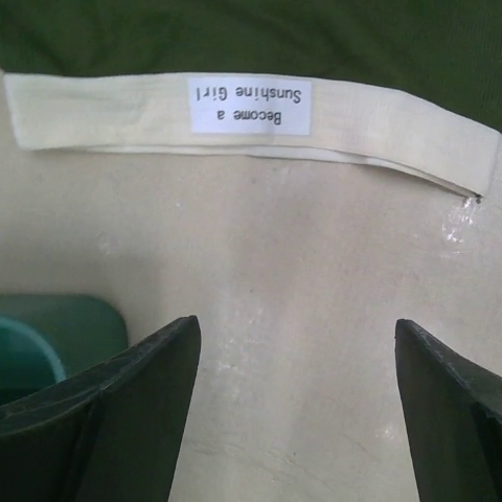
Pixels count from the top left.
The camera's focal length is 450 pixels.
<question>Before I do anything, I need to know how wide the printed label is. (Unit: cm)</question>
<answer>3.0 cm.</answer>
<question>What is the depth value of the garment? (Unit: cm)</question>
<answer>24.1 cm.</answer>
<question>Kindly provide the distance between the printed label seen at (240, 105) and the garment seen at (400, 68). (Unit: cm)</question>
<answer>8.8 cm.</answer>
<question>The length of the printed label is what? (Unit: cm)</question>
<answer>6.5 cm.</answer>
